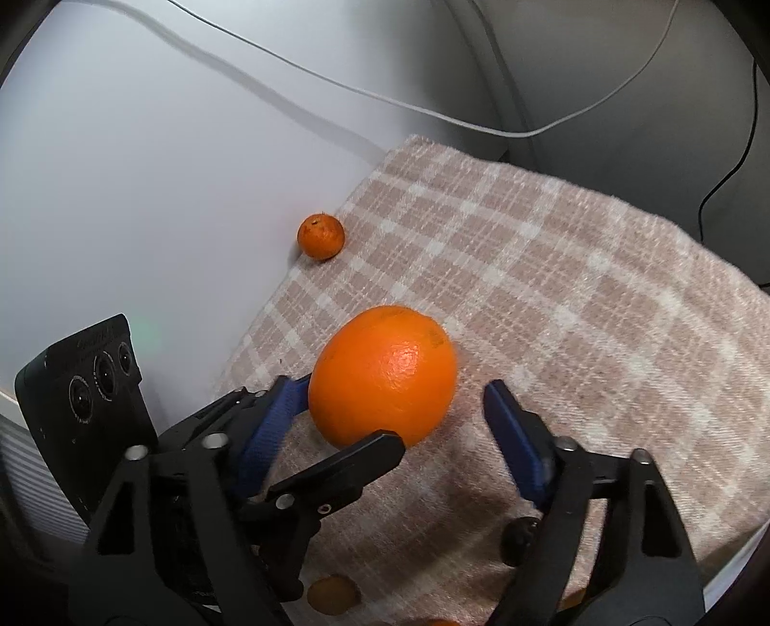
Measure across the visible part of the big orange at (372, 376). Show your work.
Real size ≈ 6.4 cm
Edges: (310, 378), (457, 375)
Size in pixels = sqrt((457 - 310)^2 + (378 - 375)^2) = 147 px
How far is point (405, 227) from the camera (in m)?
0.21
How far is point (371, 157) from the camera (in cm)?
25.8
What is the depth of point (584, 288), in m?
0.13
